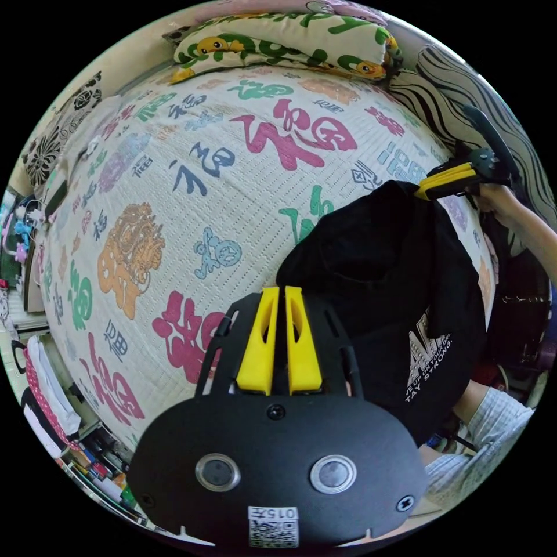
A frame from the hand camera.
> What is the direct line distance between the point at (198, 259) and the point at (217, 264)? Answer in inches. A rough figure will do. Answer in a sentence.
The distance of the point at (198, 259) from the point at (217, 264) is about 1 in.
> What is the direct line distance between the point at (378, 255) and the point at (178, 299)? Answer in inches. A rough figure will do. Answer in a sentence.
The distance of the point at (378, 255) from the point at (178, 299) is about 12 in.
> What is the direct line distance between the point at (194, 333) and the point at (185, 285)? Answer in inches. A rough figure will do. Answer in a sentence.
The distance of the point at (194, 333) from the point at (185, 285) is about 3 in.
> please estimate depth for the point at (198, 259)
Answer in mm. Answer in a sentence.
In this image, the depth of the point at (198, 259) is roughly 207 mm.
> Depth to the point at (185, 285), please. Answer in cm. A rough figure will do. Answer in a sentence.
The z-distance from the camera to the point at (185, 285) is 21 cm.
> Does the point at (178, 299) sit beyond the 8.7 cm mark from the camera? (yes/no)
yes
